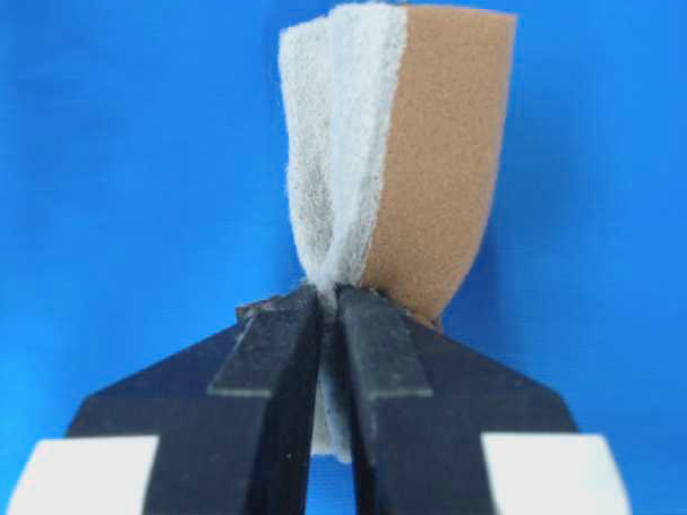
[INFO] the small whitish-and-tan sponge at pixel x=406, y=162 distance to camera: 14.8 cm
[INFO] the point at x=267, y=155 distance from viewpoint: 19.4 cm
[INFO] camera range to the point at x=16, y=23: 20.2 cm
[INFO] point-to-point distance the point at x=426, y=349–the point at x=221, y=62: 12.5 cm
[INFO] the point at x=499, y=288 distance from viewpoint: 18.4 cm
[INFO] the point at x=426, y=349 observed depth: 10.2 cm
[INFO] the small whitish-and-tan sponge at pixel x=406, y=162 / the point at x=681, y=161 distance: 8.4 cm
